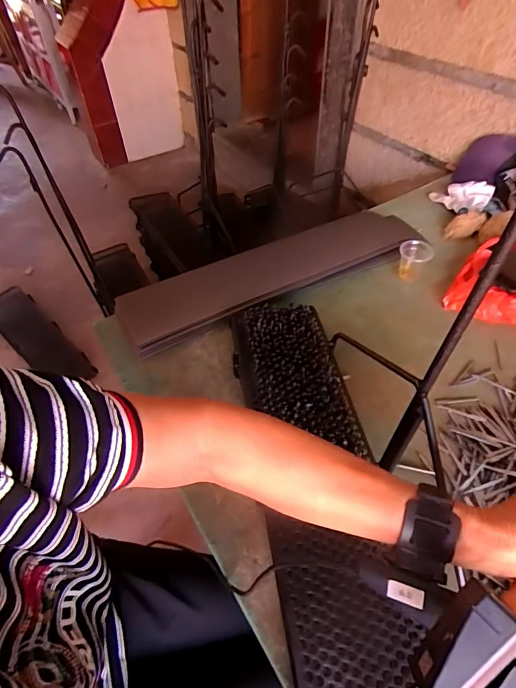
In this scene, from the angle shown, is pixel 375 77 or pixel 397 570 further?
pixel 375 77

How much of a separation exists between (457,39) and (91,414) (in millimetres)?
1321

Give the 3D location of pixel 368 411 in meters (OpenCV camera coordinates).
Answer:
(0.170, 0.105, 0.627)

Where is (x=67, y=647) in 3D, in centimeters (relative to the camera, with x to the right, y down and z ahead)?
(-13.4, 21.3, 28.5)

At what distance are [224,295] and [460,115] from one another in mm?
878

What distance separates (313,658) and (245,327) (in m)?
0.418

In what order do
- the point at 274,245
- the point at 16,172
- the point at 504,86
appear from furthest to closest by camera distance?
1. the point at 16,172
2. the point at 504,86
3. the point at 274,245

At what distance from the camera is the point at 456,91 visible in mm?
1097

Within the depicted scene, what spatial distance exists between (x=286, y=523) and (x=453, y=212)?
2.779 feet

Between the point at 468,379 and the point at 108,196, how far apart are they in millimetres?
1863

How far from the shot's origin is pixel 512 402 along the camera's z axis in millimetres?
630

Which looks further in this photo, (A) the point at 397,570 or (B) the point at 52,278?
(B) the point at 52,278

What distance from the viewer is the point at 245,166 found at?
1.935 metres

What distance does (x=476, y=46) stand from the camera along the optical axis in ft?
3.364

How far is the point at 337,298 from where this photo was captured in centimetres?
81.4

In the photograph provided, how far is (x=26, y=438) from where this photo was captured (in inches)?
8.60

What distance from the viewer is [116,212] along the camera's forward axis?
5.780ft

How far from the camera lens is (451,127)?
1.142 metres

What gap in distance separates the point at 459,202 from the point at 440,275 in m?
0.279

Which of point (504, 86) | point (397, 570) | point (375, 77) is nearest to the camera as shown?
point (397, 570)

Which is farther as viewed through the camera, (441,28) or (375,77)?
(375,77)

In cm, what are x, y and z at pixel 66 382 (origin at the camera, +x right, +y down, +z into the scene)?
(-12.2, 2.4, 25.9)

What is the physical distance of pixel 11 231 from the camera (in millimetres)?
1770
